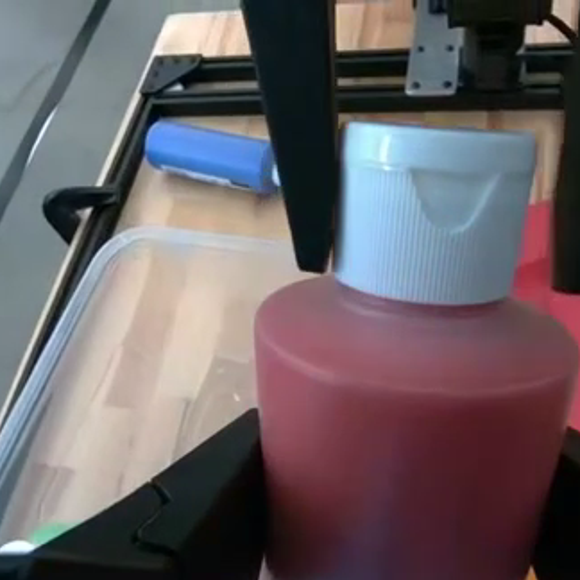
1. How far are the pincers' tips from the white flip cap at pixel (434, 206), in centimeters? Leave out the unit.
5
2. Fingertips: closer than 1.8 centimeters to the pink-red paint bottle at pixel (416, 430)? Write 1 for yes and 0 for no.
0
